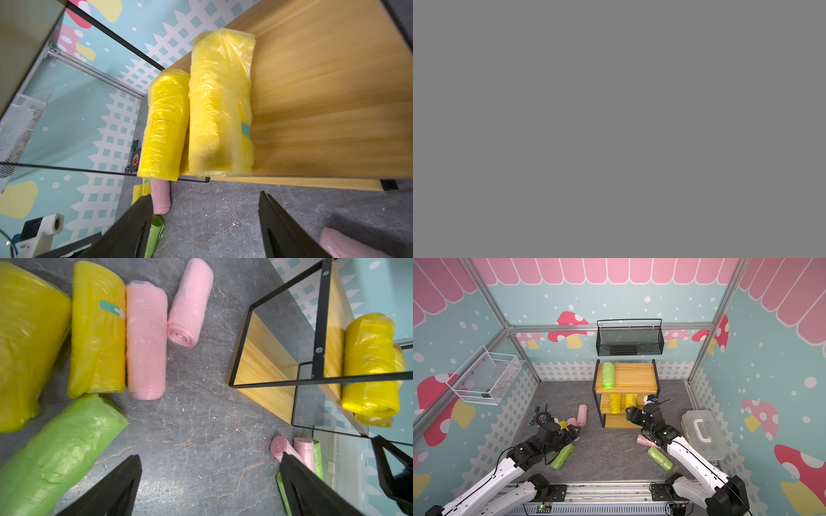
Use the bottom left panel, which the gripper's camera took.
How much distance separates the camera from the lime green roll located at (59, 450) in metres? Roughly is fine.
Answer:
0.13 meters
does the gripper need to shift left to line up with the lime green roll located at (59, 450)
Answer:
yep
